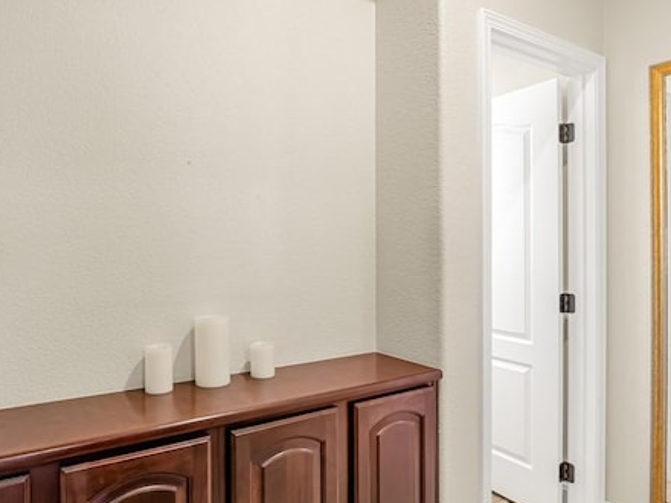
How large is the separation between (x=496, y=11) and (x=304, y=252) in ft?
3.80

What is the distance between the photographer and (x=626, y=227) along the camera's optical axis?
2.40 meters

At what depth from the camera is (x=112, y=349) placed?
151 cm

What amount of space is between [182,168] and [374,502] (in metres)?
1.23

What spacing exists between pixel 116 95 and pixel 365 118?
954 mm

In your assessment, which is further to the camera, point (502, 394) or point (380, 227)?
point (502, 394)

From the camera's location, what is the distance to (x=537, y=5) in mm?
2142

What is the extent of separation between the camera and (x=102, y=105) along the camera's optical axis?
4.87ft

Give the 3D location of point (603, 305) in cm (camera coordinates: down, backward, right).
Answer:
(24, -242, 120)

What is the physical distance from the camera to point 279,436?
1.43 m

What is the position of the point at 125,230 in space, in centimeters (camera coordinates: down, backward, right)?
(-6, -152, -64)

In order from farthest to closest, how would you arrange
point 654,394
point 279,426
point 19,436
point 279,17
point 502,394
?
point 502,394 → point 654,394 → point 279,17 → point 279,426 → point 19,436

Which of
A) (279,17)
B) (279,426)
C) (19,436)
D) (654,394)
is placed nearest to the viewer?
(19,436)

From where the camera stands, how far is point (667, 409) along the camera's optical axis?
2291mm

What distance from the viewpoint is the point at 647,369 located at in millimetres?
2348

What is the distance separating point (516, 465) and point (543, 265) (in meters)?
1.04

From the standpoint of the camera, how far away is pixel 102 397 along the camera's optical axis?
147 centimetres

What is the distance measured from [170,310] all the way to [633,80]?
2.20 meters

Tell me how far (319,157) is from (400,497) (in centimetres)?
121

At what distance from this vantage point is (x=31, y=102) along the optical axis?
1.38 metres

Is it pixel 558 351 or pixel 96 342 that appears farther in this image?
pixel 558 351

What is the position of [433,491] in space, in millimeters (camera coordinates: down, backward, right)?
(830, -1806, 335)

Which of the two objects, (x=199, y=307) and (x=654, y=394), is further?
(x=654, y=394)
